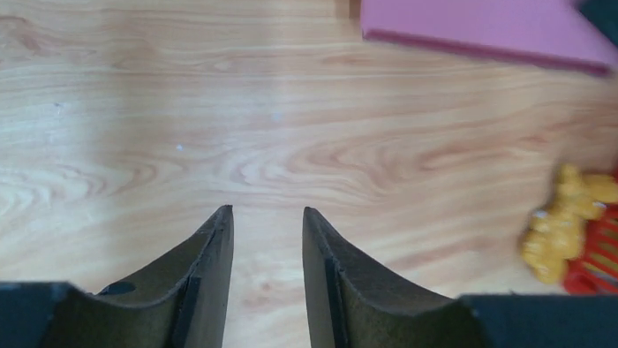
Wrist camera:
### How far past the fingertips, in the pointing direction, is the pink paper box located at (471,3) (centimeters)?
9.2 cm

### Is the tool tip left of the pink paper box? Return a boolean.
True

